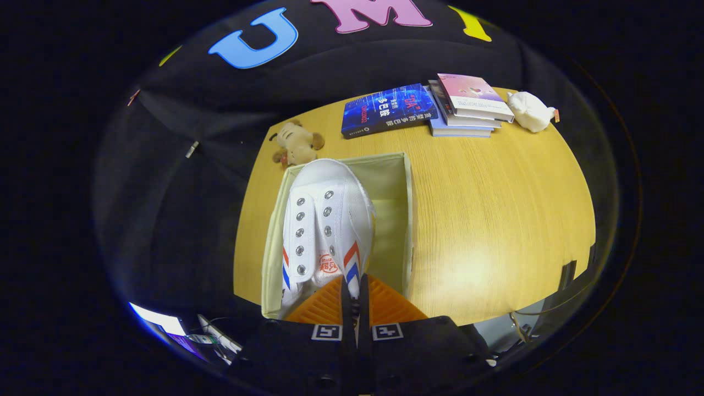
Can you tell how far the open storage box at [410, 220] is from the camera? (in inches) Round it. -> 7 in.
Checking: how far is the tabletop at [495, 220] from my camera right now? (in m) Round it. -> 0.29 m.
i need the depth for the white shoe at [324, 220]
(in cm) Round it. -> 14 cm.
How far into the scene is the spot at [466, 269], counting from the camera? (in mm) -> 278 mm.
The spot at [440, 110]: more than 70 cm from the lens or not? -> No.
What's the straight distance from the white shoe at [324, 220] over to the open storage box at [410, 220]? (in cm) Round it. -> 9 cm.
